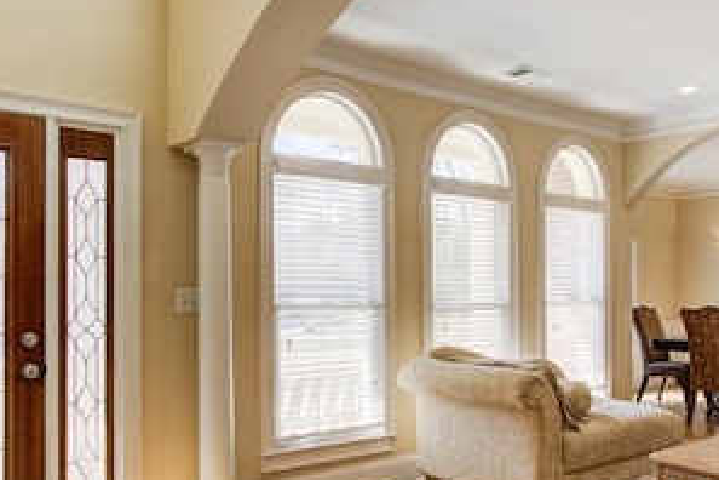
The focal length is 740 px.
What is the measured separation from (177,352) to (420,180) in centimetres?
206

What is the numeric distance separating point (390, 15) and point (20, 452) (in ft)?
9.36

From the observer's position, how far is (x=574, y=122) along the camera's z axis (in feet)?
20.0

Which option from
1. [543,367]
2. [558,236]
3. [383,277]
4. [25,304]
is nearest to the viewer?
[25,304]

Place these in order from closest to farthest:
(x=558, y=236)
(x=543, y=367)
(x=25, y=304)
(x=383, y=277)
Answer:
(x=25, y=304), (x=543, y=367), (x=383, y=277), (x=558, y=236)

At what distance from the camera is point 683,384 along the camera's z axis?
267 inches

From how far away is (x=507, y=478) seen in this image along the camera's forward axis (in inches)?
150

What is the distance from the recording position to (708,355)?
640 centimetres

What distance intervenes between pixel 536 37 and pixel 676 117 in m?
2.24

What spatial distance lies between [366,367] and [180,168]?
1731mm

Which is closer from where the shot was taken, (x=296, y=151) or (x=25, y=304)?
(x=25, y=304)

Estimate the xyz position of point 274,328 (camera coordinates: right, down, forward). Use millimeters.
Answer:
(-488, 512, 4187)

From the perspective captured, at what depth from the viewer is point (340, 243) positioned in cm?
453

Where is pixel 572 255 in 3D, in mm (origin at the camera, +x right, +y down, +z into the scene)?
(1733, 143, 6102)

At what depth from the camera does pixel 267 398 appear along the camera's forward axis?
411 cm

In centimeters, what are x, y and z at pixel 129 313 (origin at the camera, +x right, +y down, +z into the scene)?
(-110, 36, 349)

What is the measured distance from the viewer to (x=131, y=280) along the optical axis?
350 cm

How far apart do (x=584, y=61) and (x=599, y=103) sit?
1.00 meters

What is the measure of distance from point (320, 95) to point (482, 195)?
4.96 ft

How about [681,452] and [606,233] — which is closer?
[681,452]

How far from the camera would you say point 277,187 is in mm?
4252

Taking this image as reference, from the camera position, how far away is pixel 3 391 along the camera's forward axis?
3.13 meters

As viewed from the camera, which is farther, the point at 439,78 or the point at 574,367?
the point at 574,367
